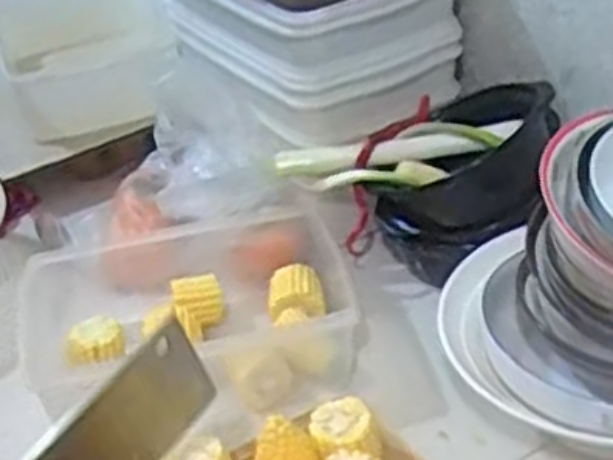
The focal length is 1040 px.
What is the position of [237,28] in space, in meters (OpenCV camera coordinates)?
(-0.072, -0.211, 1.099)

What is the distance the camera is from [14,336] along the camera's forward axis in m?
1.099

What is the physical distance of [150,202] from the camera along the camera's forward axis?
3.670ft

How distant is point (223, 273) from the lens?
1091 mm

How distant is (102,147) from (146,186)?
0.527 ft

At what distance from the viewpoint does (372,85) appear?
106.4 centimetres

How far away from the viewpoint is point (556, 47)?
1.007 meters

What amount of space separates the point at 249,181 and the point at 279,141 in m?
0.101

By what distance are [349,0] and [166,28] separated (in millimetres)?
330

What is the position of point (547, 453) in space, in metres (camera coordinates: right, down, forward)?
(0.199, 0.184, 0.845)

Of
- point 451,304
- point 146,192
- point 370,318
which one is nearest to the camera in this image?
point 451,304

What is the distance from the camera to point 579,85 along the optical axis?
1.006 meters

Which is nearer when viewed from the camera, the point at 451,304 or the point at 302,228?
the point at 451,304

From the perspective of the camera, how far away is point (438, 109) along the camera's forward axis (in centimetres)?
108.6

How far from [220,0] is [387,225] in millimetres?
283

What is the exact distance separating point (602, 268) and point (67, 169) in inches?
30.13

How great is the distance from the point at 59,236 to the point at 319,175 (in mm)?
317

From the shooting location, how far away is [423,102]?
1093 millimetres

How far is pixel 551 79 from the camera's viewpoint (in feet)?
3.326

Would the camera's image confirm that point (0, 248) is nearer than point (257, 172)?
No

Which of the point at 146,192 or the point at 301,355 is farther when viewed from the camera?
the point at 146,192

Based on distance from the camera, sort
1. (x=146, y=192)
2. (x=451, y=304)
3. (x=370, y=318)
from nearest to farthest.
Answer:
(x=451, y=304)
(x=370, y=318)
(x=146, y=192)

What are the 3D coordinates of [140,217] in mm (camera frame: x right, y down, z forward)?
(-179, -13, 1128)
